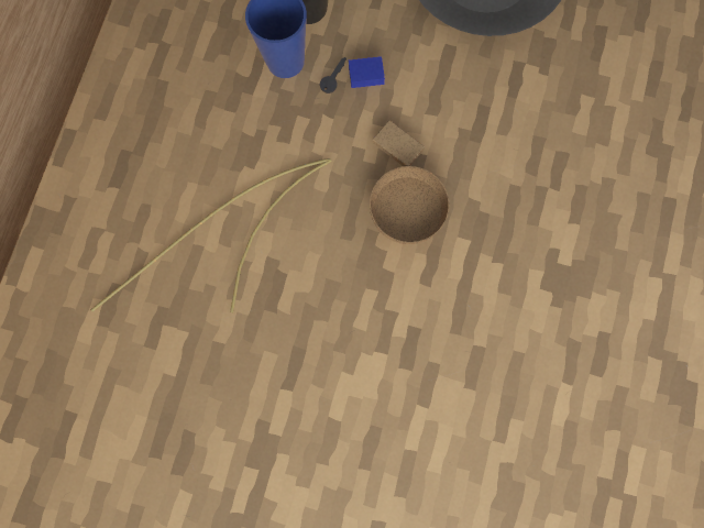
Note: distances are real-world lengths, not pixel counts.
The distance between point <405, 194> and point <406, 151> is 52 mm.
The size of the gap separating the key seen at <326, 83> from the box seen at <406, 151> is 80 mm.
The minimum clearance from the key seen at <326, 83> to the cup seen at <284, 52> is 29 mm.
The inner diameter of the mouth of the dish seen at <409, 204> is 91 mm.
